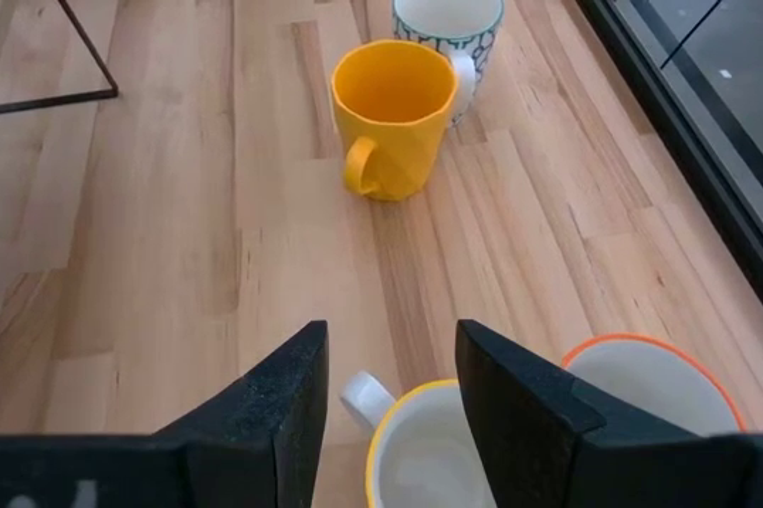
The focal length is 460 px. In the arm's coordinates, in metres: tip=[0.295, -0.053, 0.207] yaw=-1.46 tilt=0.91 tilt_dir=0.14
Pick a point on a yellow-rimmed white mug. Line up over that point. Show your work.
Yellow-rimmed white mug: pixel (424, 468)
Spot straight below the gripper: (390, 430)
Offset right in the picture ≈ 0.020 m
Offset up in the picture ≈ -0.008 m
Picture right, in the arm's axes = (cos(yaw), sin(yaw)) = (cos(-1.46), sin(-1.46)) = (0.111, -0.994)
Picture up, in the arm's axes = (-sin(yaw), cos(yaw)) = (0.994, 0.111)
Move = offset right × picture right + offset up × picture up = 0.020 × (0.111, -0.994) + (-0.008) × (0.994, 0.111) = (-0.006, -0.021) m
New position = tip + move = (0.295, -0.053) + (-0.006, -0.021) = (0.289, -0.074) m
Distance to move = √((-0.006)² + (-0.021)²) = 0.022 m
Lined up already (within 0.02 m)? 0.022 ≥ 0.02, so no
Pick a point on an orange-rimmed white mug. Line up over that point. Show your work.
Orange-rimmed white mug: pixel (630, 363)
Spot straight below the gripper: (390, 430)
Offset right in the picture ≈ 0.120 m
Offset up in the picture ≈ 0.032 m
Picture right, in the arm's axes = (cos(yaw), sin(yaw)) = (cos(-1.46), sin(-1.46)) = (0.111, -0.994)
Picture up, in the arm's axes = (-sin(yaw), cos(yaw)) = (0.994, 0.111)
Move = offset right × picture right + offset up × picture up = 0.120 × (0.111, -0.994) + 0.032 × (0.994, 0.111) = (0.045, -0.116) m
New position = tip + move = (0.295, -0.053) + (0.045, -0.116) = (0.340, -0.169) m
Distance to move = √(0.045² + (-0.116)²) = 0.124 m
Lined up already (within 0.02 m)? 0.124 ≥ 0.02, so no
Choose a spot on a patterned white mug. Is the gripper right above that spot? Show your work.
Patterned white mug: pixel (453, 26)
Spot straight below the gripper: (390, 430)
Offset right in the picture ≈ 0.057 m
Offset up in the picture ≈ 0.288 m
Picture right, in the arm's axes = (cos(yaw), sin(yaw)) = (cos(-1.46), sin(-1.46)) = (0.111, -0.994)
Picture up, in the arm's axes = (-sin(yaw), cos(yaw)) = (0.994, 0.111)
Move = offset right × picture right + offset up × picture up = 0.057 × (0.111, -0.994) + 0.288 × (0.994, 0.111) = (0.293, -0.025) m
New position = tip + move = (0.295, -0.053) + (0.293, -0.025) = (0.588, -0.078) m
Distance to move = √(0.293² + (-0.025)²) = 0.294 m
Lined up (within 0.02 m)? 0.294 ≥ 0.02, so no
